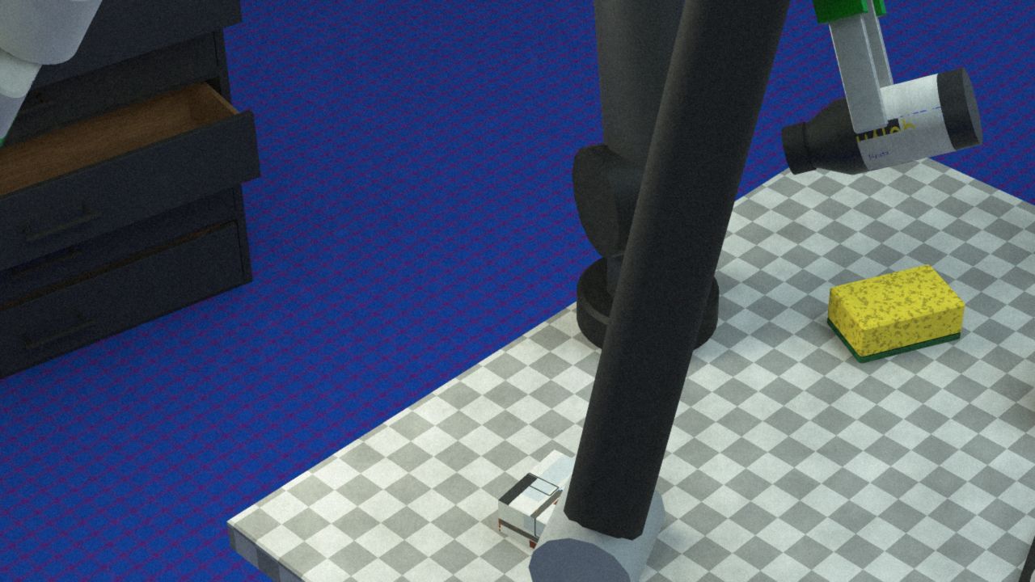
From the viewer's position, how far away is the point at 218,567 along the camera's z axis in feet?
8.538

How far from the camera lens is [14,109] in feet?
3.824

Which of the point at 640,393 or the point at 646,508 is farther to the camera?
the point at 646,508

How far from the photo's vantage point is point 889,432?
151.0 centimetres

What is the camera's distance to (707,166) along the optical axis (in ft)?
3.442

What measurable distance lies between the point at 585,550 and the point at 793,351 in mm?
421

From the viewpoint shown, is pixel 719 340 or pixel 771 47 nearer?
pixel 771 47

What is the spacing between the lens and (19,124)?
2715 millimetres

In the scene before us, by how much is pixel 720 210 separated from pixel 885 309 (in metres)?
0.535

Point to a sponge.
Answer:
(895, 314)

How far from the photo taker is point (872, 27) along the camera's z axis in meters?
1.207

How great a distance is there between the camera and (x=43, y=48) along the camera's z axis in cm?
117.3

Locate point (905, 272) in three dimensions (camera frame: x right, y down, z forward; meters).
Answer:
(0.314, -0.015, 1.612)

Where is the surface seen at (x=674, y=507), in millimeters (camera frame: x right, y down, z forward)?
(114, 157, 1447)

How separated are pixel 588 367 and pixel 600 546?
37.0cm

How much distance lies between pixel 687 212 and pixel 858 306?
54.1cm

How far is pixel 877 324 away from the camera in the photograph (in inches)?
61.36

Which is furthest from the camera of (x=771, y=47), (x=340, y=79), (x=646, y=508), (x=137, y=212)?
(x=340, y=79)
